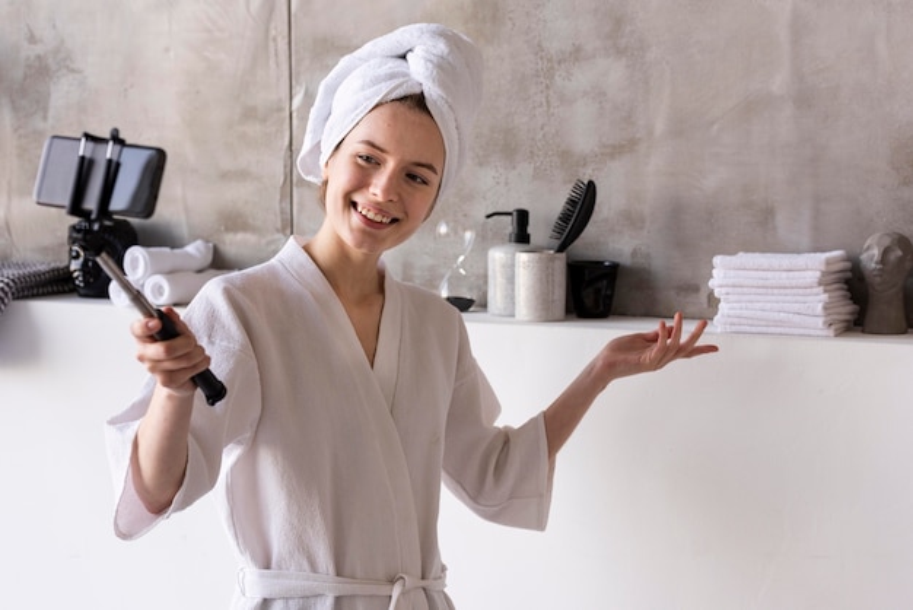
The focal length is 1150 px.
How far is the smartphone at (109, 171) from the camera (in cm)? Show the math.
Opposite edges: (36, 177), (162, 177)
Actual span parallel to the image plane ≈ 18.1 cm
Span in pixels = 162 − 36 = 126 px
Distance = focal length × actual span ÷ span in pixels = 1150 × 18.1 ÷ 126 = 165.2 cm
